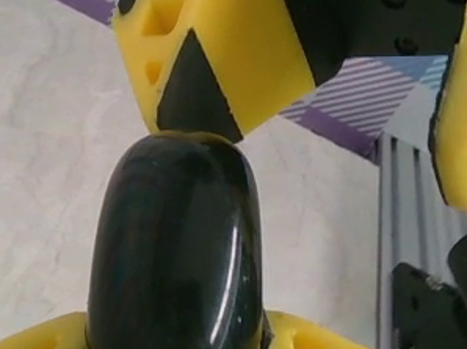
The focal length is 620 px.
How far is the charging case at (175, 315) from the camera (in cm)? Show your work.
True span: about 2.0 cm
Opposite edges: (88, 308), (266, 323)
Apparent span = sqrt((266 - 88)^2 + (323 - 308)^2) = 179 px
Depth = focal length * true span / apparent span = 620 * 2.0 / 179 = 6.9 cm
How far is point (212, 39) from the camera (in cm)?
12.7
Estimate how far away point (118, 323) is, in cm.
6.4
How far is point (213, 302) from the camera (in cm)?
6.3
